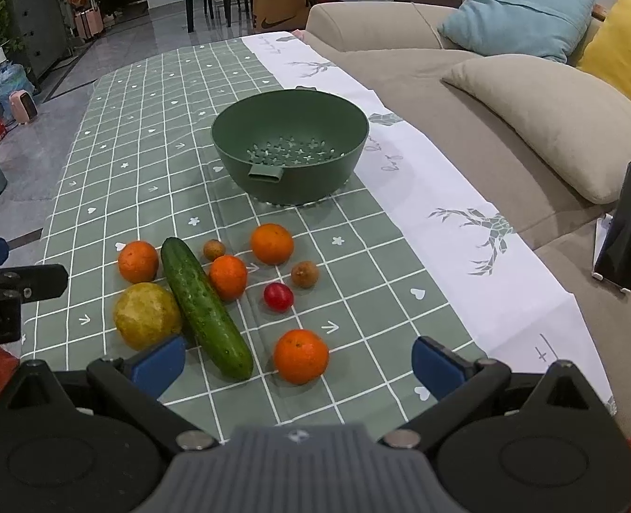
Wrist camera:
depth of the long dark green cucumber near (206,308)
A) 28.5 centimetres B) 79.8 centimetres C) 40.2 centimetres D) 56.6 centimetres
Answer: A) 28.5 centimetres
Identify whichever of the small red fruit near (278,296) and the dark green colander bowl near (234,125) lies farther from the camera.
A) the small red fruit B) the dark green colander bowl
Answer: B) the dark green colander bowl
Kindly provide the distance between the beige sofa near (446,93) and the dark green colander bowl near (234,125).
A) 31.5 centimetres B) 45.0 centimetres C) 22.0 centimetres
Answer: B) 45.0 centimetres
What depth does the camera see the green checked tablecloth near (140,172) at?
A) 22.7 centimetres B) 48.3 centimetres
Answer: B) 48.3 centimetres
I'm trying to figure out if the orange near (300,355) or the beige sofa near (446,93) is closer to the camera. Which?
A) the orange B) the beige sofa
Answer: A) the orange
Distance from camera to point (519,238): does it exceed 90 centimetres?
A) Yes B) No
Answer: B) No
